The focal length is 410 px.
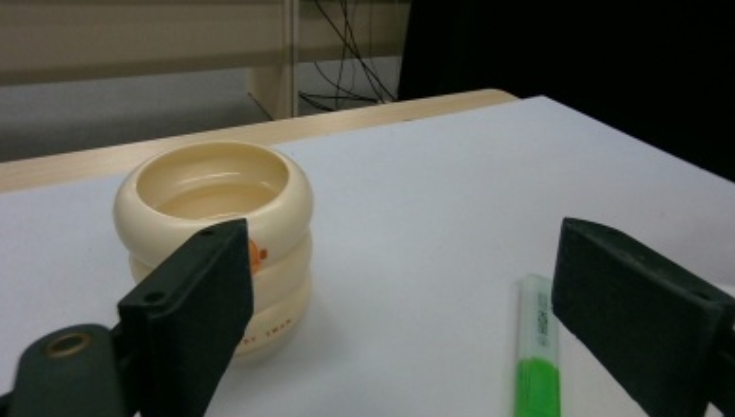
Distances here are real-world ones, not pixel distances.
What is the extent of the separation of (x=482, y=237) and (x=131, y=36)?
156.0 centimetres

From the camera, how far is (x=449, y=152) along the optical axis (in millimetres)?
486

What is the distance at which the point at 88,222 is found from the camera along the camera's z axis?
1.074ft

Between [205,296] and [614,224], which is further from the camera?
[614,224]

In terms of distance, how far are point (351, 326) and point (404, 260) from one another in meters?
0.08

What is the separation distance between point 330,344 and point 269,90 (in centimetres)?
192.1

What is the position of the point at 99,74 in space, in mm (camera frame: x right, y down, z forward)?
(-948, -473, 1457)

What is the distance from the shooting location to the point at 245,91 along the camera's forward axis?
7.770ft

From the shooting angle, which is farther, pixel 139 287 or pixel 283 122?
pixel 283 122

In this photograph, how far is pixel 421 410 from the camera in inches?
9.03

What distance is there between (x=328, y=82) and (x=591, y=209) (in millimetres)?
1964

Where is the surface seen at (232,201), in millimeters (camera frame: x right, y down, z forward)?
(-85, -4, 258)

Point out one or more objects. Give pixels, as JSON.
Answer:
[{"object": "cup", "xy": [211, 220]}]

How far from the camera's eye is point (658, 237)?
388 millimetres

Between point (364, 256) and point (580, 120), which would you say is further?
point (580, 120)

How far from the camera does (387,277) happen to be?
31.2 cm

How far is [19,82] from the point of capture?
53.38 inches

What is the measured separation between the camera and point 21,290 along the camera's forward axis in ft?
0.88
